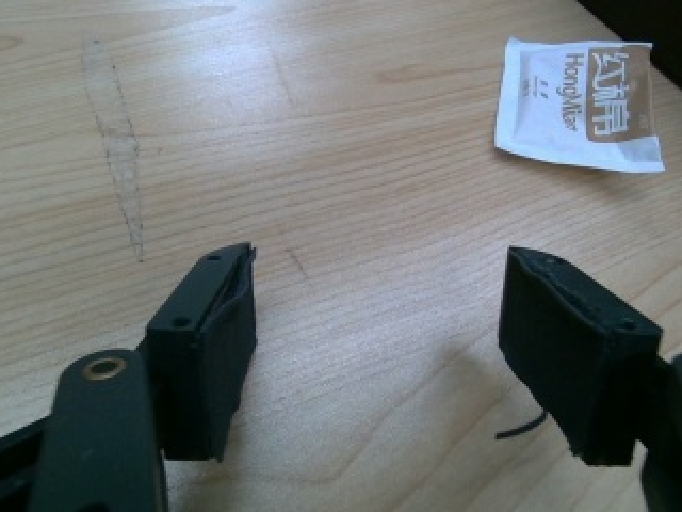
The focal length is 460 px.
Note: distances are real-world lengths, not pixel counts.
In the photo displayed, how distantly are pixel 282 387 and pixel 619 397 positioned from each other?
0.07m

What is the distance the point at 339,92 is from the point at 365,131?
0.062 ft

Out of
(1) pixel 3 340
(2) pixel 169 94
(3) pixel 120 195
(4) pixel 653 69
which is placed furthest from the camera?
(4) pixel 653 69

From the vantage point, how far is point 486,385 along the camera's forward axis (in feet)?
0.36

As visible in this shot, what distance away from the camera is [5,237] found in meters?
0.11

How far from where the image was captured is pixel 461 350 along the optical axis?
11.3 centimetres

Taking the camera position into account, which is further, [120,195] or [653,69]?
[653,69]

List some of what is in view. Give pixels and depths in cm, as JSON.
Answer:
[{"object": "white sachet", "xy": [578, 103], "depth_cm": 15.6}]

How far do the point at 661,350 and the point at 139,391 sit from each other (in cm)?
12.5

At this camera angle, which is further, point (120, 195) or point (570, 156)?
point (570, 156)

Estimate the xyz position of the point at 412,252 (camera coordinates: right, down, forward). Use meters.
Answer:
(0.019, -0.001, 0.126)

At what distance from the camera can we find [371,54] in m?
0.17

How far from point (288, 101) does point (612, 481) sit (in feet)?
0.45

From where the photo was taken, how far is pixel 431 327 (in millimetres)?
116

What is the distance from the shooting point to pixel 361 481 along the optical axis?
3.77 inches

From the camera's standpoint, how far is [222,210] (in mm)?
126

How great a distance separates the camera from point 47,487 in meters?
0.05

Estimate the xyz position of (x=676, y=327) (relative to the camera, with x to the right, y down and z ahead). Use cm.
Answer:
(9.1, 1.9, 12.4)
